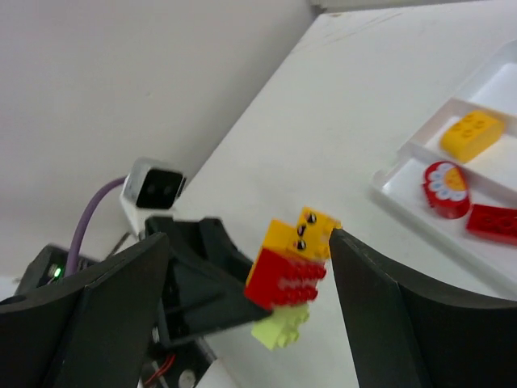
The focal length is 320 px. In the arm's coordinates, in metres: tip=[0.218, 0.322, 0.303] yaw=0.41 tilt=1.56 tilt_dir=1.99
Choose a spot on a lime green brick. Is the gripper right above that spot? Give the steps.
Lime green brick: at (277, 331)
Going straight down, the gripper lands at: (397, 354)
Error right in the image ≈ -0.034 m
Error up in the image ≈ -0.017 m (measured parallel to the ground, though from here the point appears above the landing spot)
Image right, in the arm's axes = (cos(yaw), sin(yaw)) = (cos(0.41), sin(0.41)) = (0.917, 0.399)
Image up, in the arm's axes = (-sin(yaw), cos(yaw)) = (-0.399, 0.917)
Move = error right × image right + error up × image up = -0.034 × (0.917, 0.399) + (-0.017) × (-0.399, 0.917) = (-0.024, -0.029) m
New position = tip + move = (0.218, 0.322) + (-0.024, -0.029) = (0.194, 0.293) m
Length of the move = √((-0.024)² + (-0.029)²) = 0.038 m
Lined up (within 0.02 m)? 0.038 ≥ 0.02, so no
